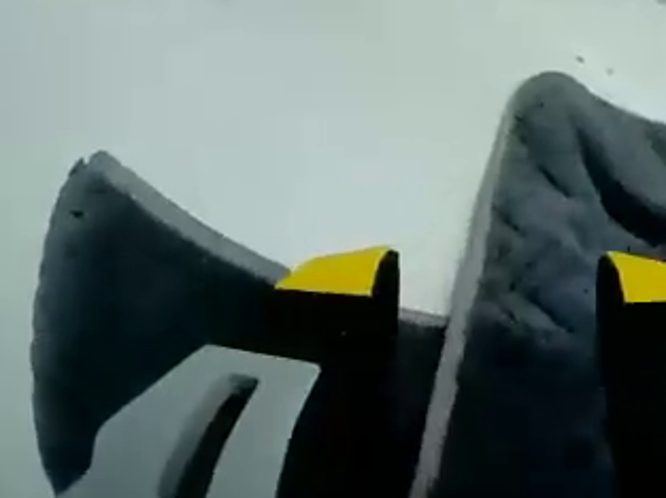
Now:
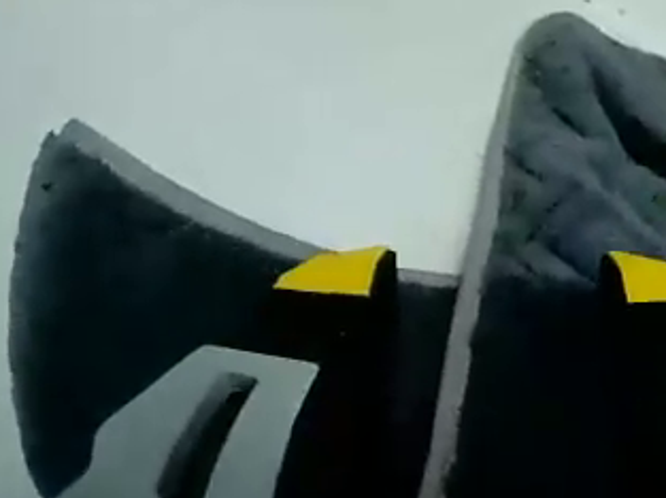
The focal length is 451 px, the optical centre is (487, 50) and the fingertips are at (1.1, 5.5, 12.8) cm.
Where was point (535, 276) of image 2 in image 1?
[516, 323]
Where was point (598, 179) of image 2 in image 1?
[577, 239]
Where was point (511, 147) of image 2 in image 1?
[499, 204]
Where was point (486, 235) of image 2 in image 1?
[471, 282]
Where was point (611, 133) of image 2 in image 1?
[593, 193]
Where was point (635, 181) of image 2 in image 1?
[612, 241]
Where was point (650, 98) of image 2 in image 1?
[632, 161]
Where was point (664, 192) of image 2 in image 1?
[640, 249]
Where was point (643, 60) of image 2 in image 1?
[628, 122]
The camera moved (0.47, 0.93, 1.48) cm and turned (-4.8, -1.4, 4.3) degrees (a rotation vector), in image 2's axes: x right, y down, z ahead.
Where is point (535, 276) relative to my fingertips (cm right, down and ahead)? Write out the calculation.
Match in image 1: (516, 323)
Lens distortion: too large to triangulate
Depth ≈ 12.9 cm
Right of the camera ≈ 1.5 cm
Down from the camera ≈ 7.1 cm
Offset = (right, down, depth) - fingertips = (1.5, 7.1, 12.9) - (1.1, 5.5, 12.8) = (0.4, 1.6, 0.1) cm
Would the fingertips close on that exact spot? maybe
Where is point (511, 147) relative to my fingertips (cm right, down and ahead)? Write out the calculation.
Match in image 1: (499, 204)
Lens distortion: too large to triangulate
Depth ≈ 18.7 cm
Right of the camera = (x - centre x) × depth / focal length = (511 - 487) × 18.7 / 451 = 1.0 cm
Down from the camera = (y - centre y) × depth / focal length = (147 - 50) × 18.7 / 451 = 4.0 cm
Offset = (right, down, depth) - fingertips = (1.0, 4.0, 18.7) - (1.1, 5.5, 12.8) = (-0.1, -1.5, 5.9) cm
Would the fingertips close on that exact spot? no
